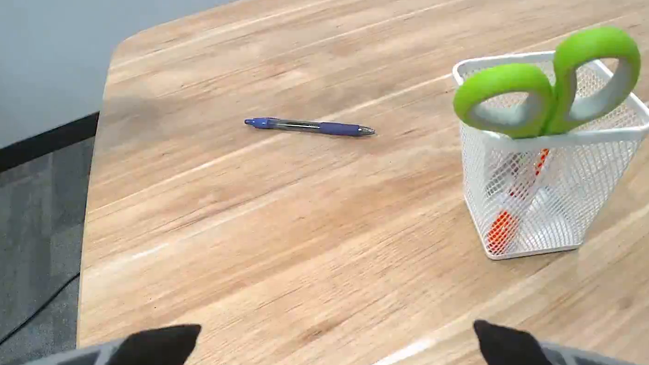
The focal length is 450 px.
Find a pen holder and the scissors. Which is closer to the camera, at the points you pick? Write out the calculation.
Pen holder: pixel (536, 192), depth ≈ 25.6 cm
Scissors: pixel (548, 109), depth ≈ 20.0 cm
Depths: 20.0 < 25.6
Closer: scissors
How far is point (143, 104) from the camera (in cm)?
55.4
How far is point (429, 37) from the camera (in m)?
0.594
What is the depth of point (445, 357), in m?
0.261
